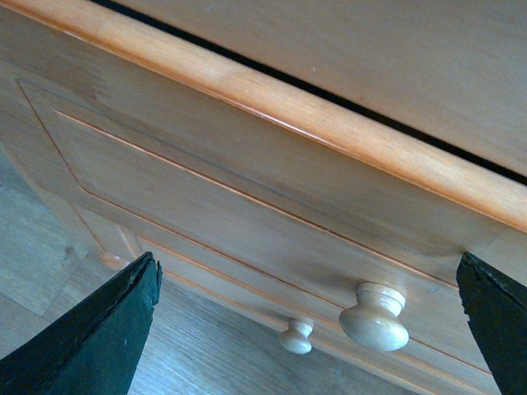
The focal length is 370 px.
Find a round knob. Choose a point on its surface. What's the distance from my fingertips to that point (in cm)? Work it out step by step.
Where the fingertips would meet: pixel (299, 260), depth ≈ 10.0 cm
Round knob: pixel (373, 317), depth ≈ 12.1 cm
Forward = object depth − fingertip depth = 12.1 − 10.0 = 2.1 cm
Right of the fingertips ≈ 2.6 cm
Down from the fingertips ≈ 2.4 cm
Distance = √(forward² + right² + down²) = √(2.1² + 2.6² + 2.4²) = 4.1 cm
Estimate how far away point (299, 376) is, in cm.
42.2
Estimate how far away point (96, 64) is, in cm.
8.6
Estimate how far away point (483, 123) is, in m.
0.073
